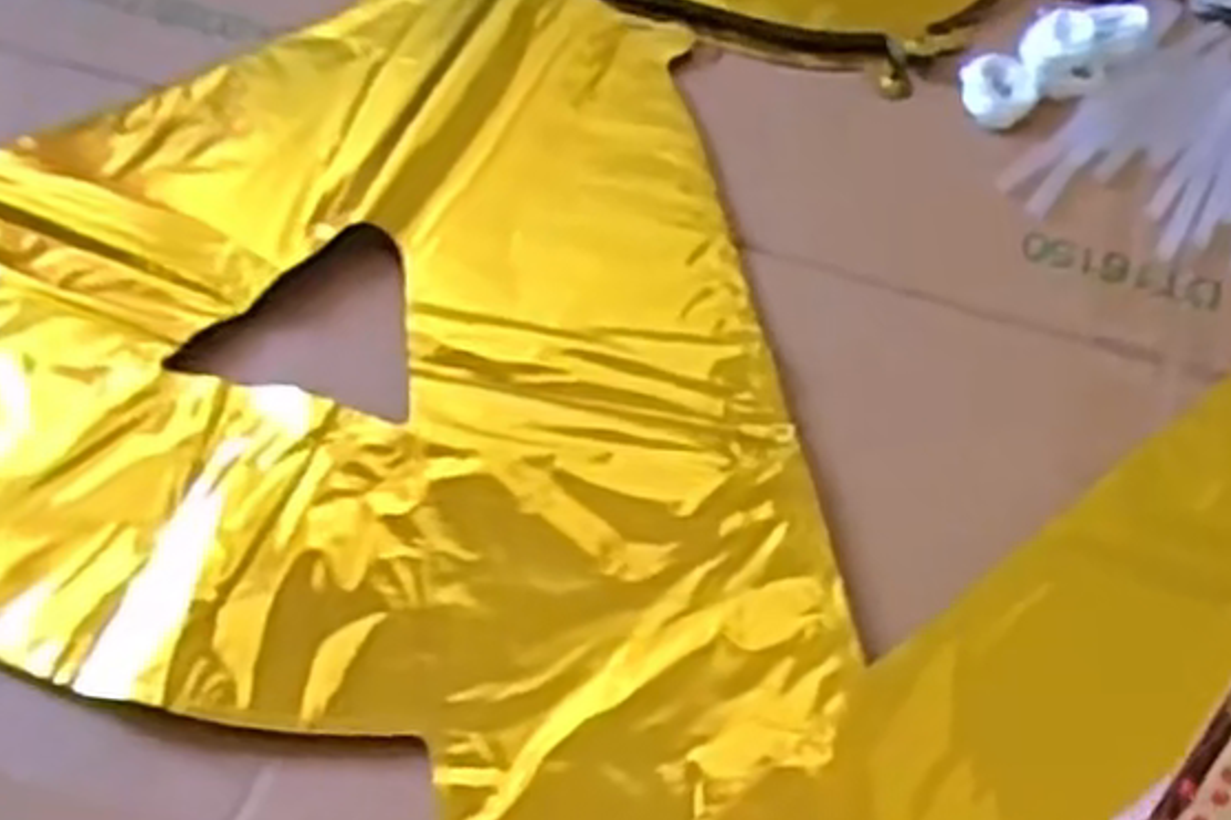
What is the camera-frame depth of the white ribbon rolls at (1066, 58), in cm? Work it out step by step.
Opposite edges: (965, 114), (1141, 2)
True size across the line of sight ≈ 7.2 cm
Size in pixels = √((1141 - 965)² + (114 - 2)²) = 209 px
Focal length ≈ 1530 px
Distance from the camera = focal length × true size / size in pixels = 1530 × 7.2 / 209 = 52.7 cm
